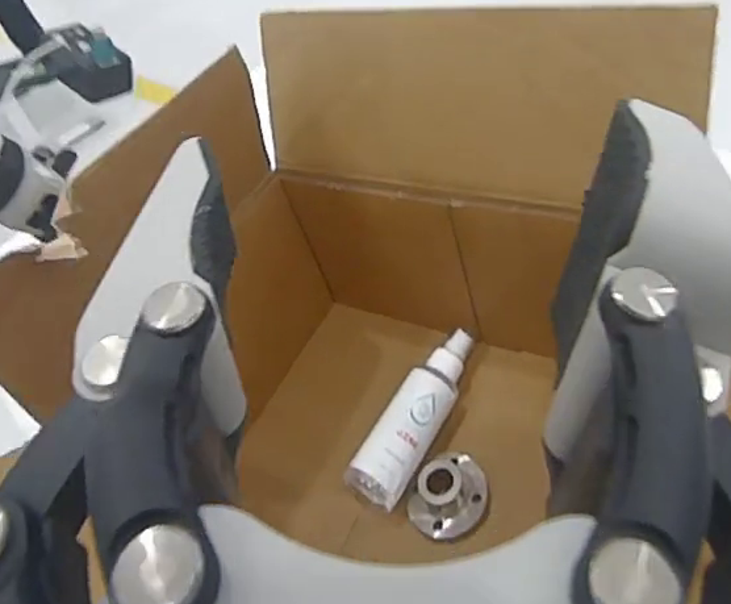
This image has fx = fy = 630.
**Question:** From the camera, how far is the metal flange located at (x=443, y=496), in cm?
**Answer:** 44 cm

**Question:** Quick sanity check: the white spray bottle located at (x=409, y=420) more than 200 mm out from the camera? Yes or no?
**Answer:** yes

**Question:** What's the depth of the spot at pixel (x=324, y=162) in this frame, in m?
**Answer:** 0.48 m

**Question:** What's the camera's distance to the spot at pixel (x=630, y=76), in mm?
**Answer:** 336 mm

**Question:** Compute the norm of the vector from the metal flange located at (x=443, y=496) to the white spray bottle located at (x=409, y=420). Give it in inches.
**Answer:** 2 in

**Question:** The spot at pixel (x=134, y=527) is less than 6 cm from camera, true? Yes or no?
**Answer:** no

